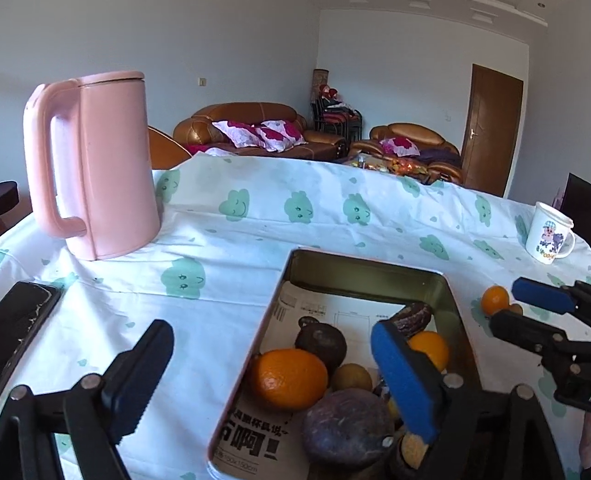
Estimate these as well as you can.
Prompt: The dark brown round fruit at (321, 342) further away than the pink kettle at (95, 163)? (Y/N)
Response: N

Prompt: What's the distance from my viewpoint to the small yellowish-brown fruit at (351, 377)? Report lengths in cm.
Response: 16.2cm

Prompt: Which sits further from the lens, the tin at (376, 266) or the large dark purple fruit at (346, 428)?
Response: The tin

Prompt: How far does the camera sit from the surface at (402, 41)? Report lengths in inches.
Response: 134.7in

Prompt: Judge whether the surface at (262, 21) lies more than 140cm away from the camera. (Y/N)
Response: Y

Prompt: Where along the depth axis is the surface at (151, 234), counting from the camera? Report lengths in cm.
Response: 32.9cm

